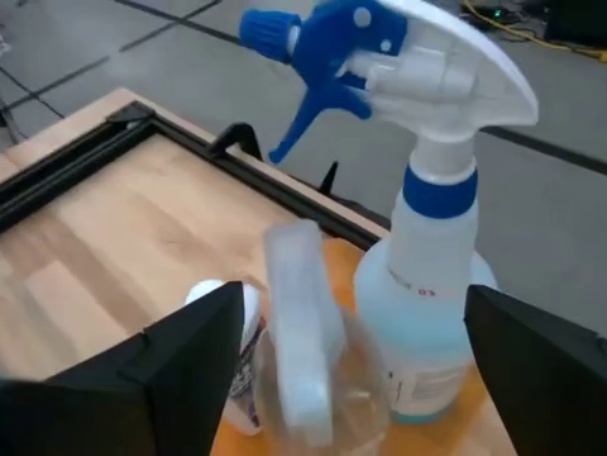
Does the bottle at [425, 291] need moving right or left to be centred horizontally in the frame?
left

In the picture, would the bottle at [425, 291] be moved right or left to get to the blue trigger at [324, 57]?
left

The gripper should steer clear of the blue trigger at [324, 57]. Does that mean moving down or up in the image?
down

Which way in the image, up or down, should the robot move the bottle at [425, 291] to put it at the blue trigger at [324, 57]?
up

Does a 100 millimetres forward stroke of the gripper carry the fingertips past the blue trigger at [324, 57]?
yes

